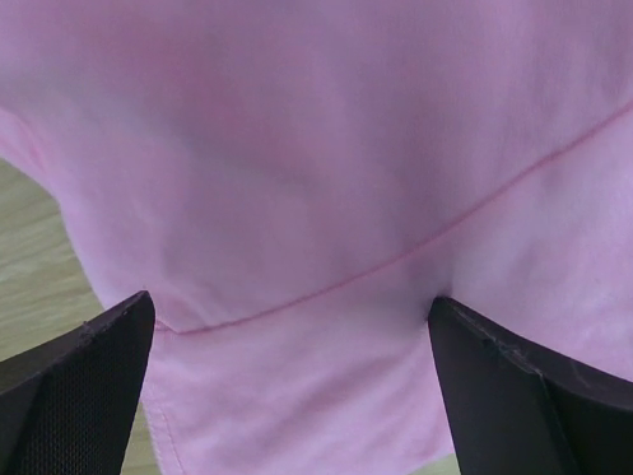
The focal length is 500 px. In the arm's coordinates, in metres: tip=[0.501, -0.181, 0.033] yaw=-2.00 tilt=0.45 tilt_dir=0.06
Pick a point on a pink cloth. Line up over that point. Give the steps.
Pink cloth: pixel (319, 163)
Where the gripper would land: (304, 282)
Gap right in the picture ≈ 0.004 m
Gap up in the picture ≈ 0.040 m
Picture right, in the arm's axes = (cos(yaw), sin(yaw)) = (cos(-2.00), sin(-2.00)) = (-0.416, -0.909)
Picture up, in the arm's axes = (-sin(yaw), cos(yaw)) = (0.909, -0.416)
Move = gap right × picture right + gap up × picture up = 0.004 × (-0.416, -0.909) + 0.040 × (0.909, -0.416) = (0.035, -0.020) m
New position = tip + move = (0.501, -0.181) + (0.035, -0.020) = (0.536, -0.201) m
Distance to move = √(0.035² + (-0.020)²) = 0.040 m
Lined up to begin with (within 0.02 m)? 0.040 ≥ 0.02, so no
